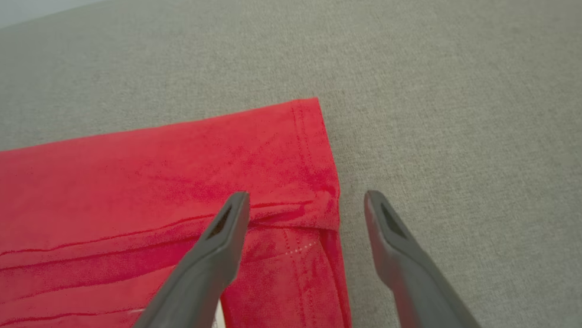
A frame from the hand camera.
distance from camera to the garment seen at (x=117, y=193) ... 172 millimetres
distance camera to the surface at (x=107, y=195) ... 173 millimetres
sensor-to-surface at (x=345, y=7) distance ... 255 millimetres
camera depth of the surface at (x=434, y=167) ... 164 millimetres
